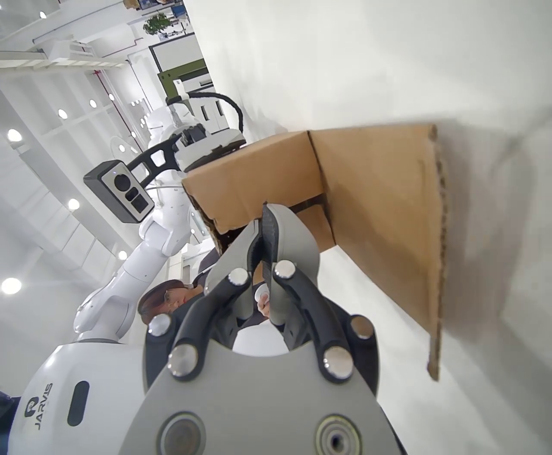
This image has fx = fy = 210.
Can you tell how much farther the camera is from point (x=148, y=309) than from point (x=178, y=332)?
Around 73.1 centimeters, I think.
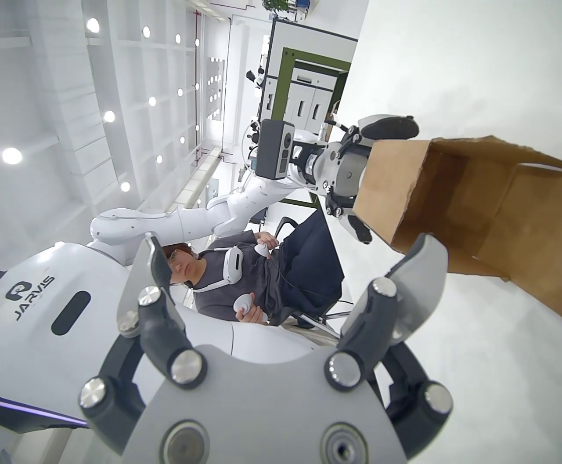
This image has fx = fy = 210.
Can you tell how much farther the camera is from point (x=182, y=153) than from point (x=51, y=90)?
Around 346.2 centimeters, I think.
